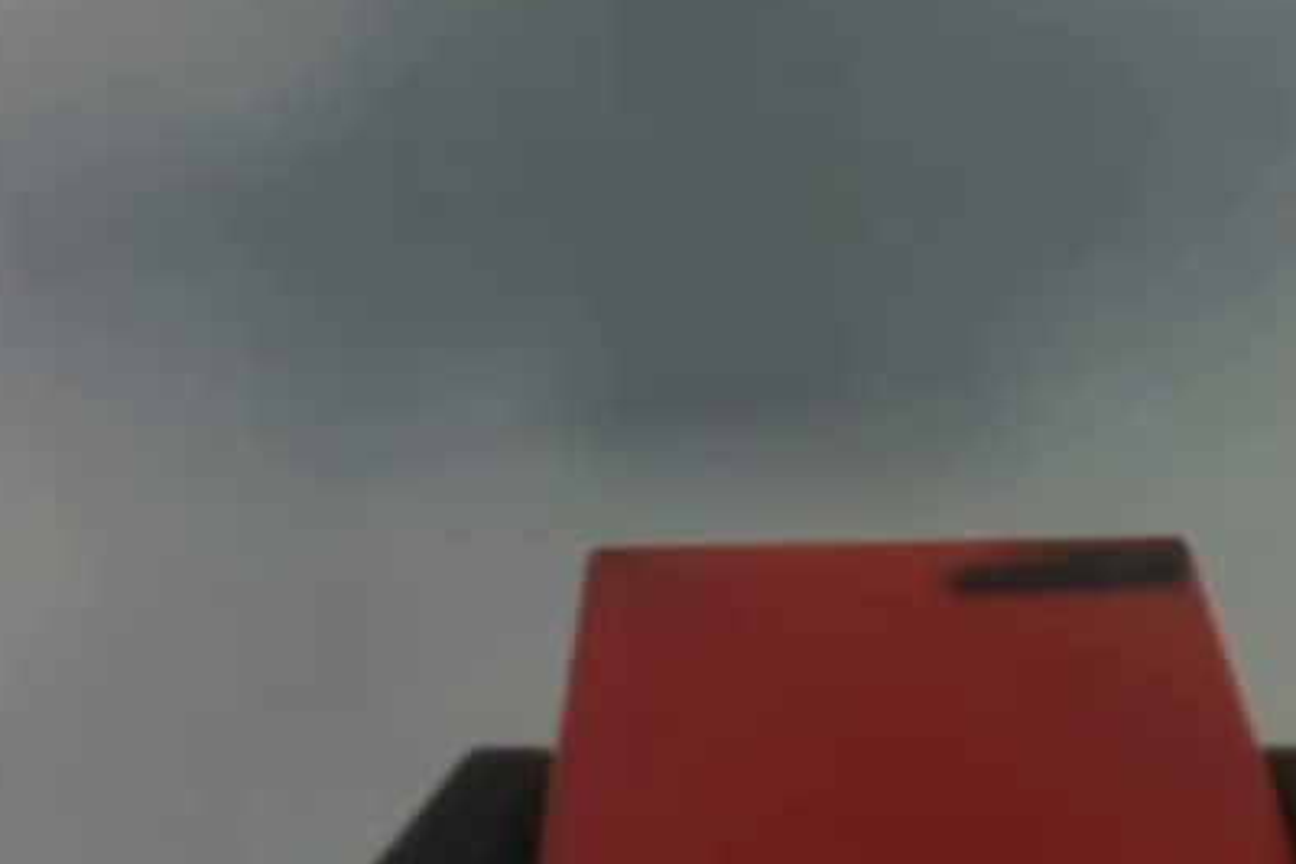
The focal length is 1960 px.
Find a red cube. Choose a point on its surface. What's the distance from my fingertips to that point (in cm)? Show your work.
Where the fingertips would meet: pixel (932, 815), depth ≈ 12.4 cm
Red cube: pixel (914, 816), depth ≈ 10.7 cm
Ahead = object depth − fingertip depth = 10.7 − 12.4 = -1.7 cm
Right of the fingertips ≈ -0.1 cm
Down from the fingertips ≈ -0.4 cm
Total distance = √(ahead² + right² + down²) = √((-1.7)² + (-0.1)² + (-0.4)²) = 1.7 cm
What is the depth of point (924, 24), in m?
0.189
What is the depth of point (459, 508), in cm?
19.6
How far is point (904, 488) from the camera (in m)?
0.203
